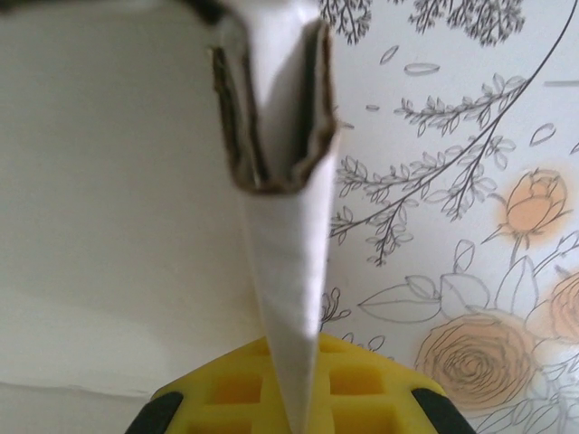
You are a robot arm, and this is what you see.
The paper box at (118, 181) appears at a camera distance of 4.3 inches.
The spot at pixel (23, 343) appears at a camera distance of 5.0 inches.
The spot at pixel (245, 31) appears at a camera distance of 3.8 inches.
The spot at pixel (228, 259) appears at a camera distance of 4.5 inches.
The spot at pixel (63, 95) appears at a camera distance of 4.1 inches.
